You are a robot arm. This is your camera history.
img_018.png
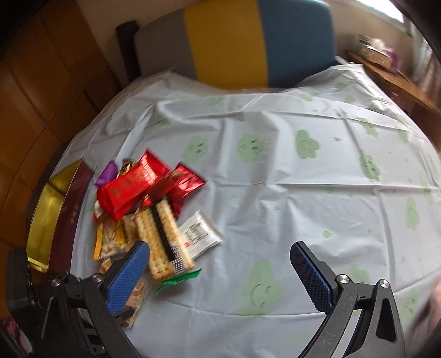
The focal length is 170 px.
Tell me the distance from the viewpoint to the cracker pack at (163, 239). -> 0.176 m.
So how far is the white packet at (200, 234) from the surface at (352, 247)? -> 0.192 m.
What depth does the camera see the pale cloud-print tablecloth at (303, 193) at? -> 0.208 m.
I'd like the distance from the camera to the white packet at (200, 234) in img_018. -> 0.195 m.
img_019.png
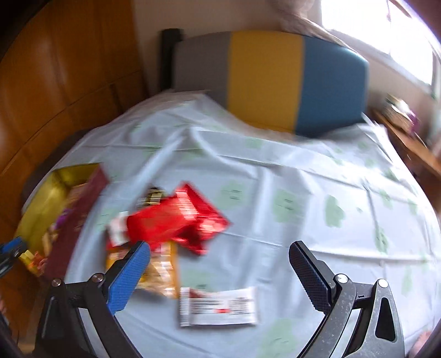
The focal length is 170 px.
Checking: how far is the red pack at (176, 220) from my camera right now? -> 0.210 m.
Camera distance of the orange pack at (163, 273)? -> 0.184 m.
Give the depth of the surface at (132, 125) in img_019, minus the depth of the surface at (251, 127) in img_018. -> 0.208 m.
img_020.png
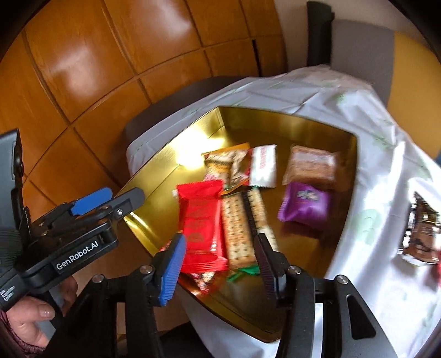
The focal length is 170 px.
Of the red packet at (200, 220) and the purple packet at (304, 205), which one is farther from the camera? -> The red packet.
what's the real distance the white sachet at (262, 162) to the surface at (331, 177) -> 0.098 m.
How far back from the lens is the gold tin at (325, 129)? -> 0.209 m.
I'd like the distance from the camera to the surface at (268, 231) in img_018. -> 0.192 m.
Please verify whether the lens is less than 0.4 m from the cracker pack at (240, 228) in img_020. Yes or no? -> Yes.
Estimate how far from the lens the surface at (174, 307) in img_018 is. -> 0.161 m.
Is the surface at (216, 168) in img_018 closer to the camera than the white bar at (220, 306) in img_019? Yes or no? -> No.
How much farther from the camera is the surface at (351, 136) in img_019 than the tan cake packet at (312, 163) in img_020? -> 0.398 m.
